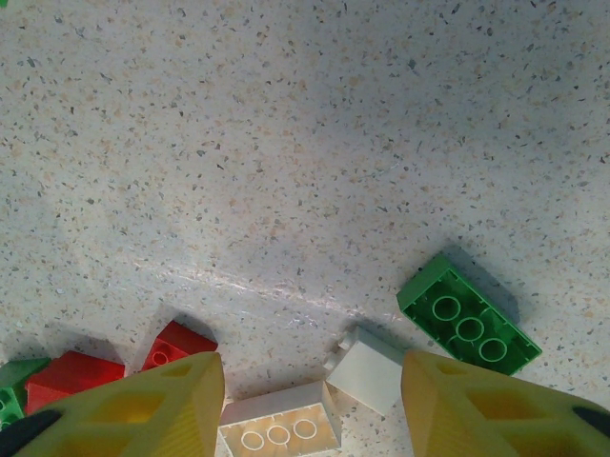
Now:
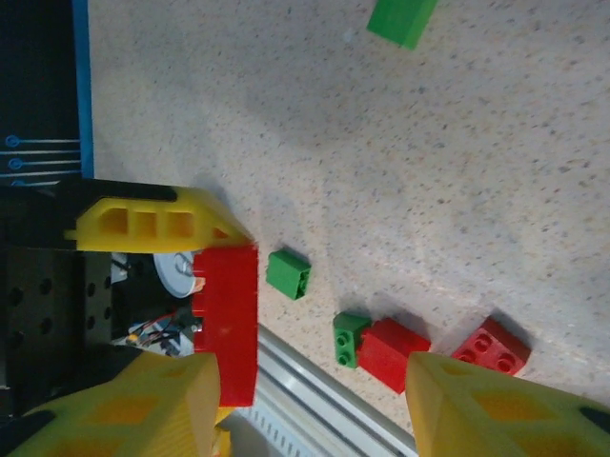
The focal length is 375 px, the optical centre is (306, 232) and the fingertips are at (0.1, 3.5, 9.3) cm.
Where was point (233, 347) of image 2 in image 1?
out of view
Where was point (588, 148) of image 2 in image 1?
[215, 128]
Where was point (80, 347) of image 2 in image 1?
out of view
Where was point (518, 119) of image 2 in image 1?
[146, 99]
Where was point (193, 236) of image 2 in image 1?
out of view
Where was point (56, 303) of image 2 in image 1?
out of view
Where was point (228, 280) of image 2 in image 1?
out of view
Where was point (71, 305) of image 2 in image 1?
out of view
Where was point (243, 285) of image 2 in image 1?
out of view
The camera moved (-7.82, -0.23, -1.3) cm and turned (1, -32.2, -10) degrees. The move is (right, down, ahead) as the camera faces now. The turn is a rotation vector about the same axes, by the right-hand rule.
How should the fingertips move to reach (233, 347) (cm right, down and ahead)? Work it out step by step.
Match in image 1: out of view, so can't triangulate
Depth by eye ≈ 14.5 cm
Right of the camera = (x - centre x) × depth / focal length = (233 - 306) × 14.5 / 375 = -2.8 cm
Down from the camera = (y - centre y) × depth / focal length = (347 - 232) × 14.5 / 375 = 4.4 cm
Offset = (right, down, depth) - fingertips = (-2.8, 4.4, 14.5) - (0.1, 3.5, 9.3) = (-2.9, 0.9, 5.2) cm
Between the fingers? no
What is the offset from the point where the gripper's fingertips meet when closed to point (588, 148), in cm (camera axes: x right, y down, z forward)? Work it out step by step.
Match in image 1: (215, 128)
Lens distortion: small
Corrected for the turn = (215, 128) rotated by (-1, 32.2, 10) degrees = (451, 136)
Disparity in x = 451 - 588 = -137 px
Pixels from centre = 451 - 306 = 145 px
Depth = (focal length × move right - pixels from centre × move ahead) / disparity = (375 × (-7.82) - 145 × (-1.3)) / (-137) = (-2932.5 - (-188.5)) / (-137) = -2744 / (-137) = 20.0 cm
Right of the camera ≈ 15.3 cm
Down from the camera ≈ -4.6 cm
Offset = (right, down, depth) - fingertips = (15.3, -4.6, 20.0) - (0.1, 3.5, 9.3) = (15.2, -8.1, 10.7) cm
Between the fingers? no
